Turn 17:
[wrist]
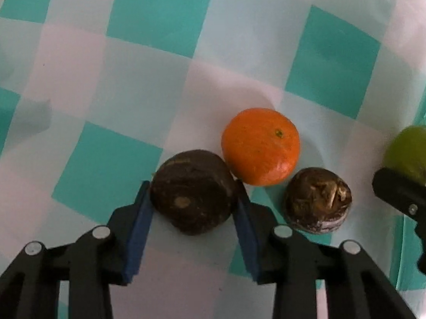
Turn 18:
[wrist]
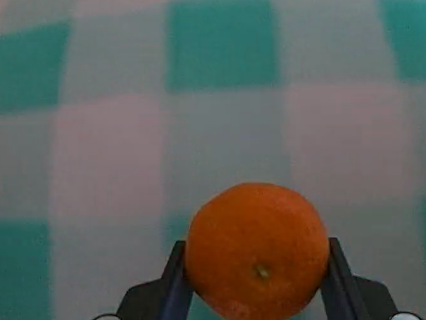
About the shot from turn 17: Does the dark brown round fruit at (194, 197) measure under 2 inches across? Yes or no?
Yes.
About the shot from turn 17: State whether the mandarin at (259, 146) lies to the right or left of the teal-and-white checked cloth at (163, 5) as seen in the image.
right
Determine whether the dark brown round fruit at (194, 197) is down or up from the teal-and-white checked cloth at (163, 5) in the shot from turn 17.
down
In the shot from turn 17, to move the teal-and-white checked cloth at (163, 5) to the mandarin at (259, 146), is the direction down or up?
down
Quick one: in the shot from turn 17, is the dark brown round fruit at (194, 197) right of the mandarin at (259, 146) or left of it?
left
